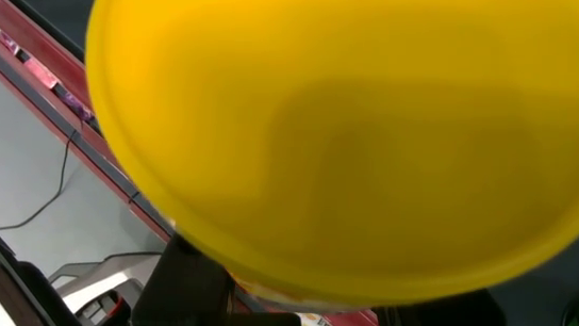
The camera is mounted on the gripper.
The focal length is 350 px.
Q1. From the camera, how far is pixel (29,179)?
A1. around 1.125 m

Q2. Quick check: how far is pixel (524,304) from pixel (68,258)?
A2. around 1.232 m

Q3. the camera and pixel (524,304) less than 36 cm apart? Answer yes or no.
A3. yes

